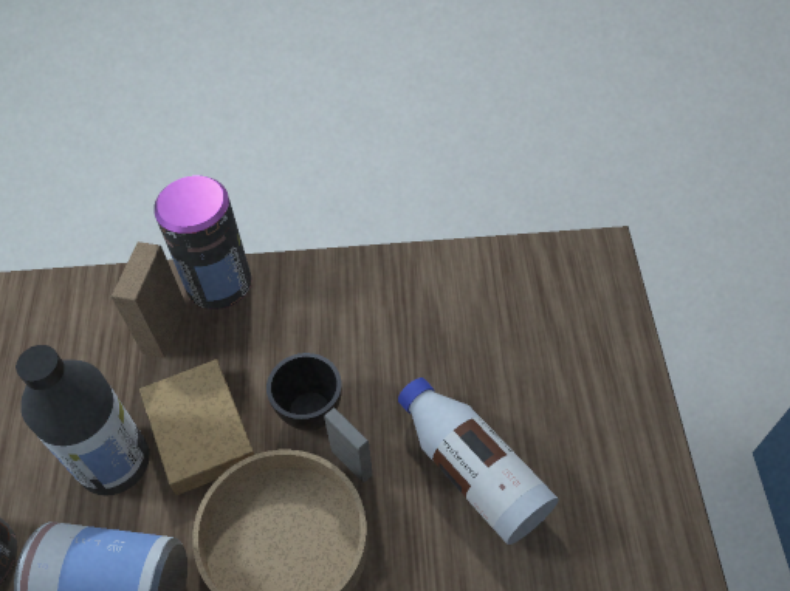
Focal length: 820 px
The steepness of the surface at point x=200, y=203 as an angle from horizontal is 0°.
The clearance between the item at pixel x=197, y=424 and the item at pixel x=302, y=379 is 3.0 cm.
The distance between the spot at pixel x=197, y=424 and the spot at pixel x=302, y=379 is 10.0 cm.
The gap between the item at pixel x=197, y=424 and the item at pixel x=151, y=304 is 3.7 cm.
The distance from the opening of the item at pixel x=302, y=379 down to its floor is 4.4 cm.
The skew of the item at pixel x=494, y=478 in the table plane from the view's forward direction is 36°.
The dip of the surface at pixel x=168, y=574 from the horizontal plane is 89°.
